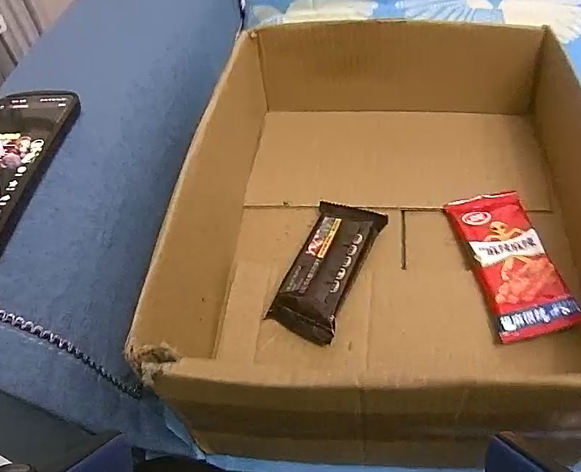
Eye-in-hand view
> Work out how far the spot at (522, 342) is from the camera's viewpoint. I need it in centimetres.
around 33.5 centimetres
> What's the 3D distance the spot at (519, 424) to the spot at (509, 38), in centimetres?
around 33.7 centimetres
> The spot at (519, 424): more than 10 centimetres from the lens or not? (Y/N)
Y
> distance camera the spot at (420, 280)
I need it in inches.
around 15.2 inches
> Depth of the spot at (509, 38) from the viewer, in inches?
around 17.1 inches
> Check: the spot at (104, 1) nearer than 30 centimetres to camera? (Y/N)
N
